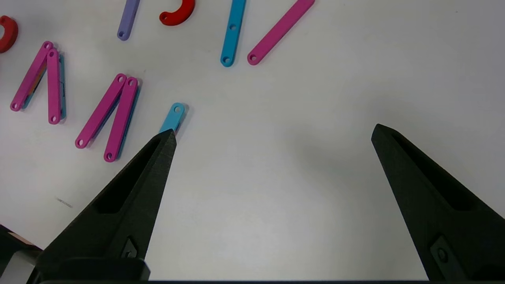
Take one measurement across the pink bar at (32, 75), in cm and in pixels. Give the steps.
Physical size ≈ 13.0 cm
Edge pixels: (13, 110), (51, 42)
Size in the image = sqrt((51 - 13)^2 + (110 - 42)^2) = 78 px
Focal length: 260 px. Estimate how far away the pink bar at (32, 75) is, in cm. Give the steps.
Distance from the camera = focal length * physical size / size in the image = 260 * 13.0 / 78 = 43.3 cm
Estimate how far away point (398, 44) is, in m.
0.321
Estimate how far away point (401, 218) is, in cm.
28.5
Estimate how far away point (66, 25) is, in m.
0.441
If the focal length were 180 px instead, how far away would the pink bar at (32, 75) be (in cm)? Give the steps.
Distance from the camera = focal length * physical size / size in the image = 180 * 13.0 / 78 = 30.0 cm
